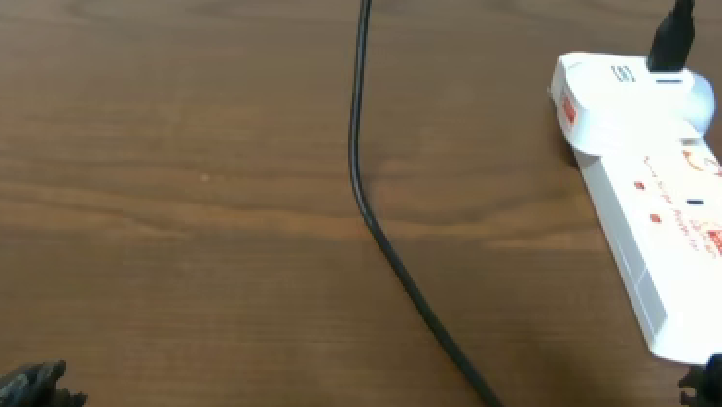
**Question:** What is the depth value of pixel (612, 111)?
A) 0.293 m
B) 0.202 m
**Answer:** A)

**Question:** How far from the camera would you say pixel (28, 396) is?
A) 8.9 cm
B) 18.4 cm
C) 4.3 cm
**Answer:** A)

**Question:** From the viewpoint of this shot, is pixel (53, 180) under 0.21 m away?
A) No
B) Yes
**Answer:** A)

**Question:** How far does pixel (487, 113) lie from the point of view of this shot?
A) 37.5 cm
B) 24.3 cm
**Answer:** A)

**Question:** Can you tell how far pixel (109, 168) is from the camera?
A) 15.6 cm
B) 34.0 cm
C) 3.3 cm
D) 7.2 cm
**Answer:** B)

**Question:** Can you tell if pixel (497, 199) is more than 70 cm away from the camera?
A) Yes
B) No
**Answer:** B)

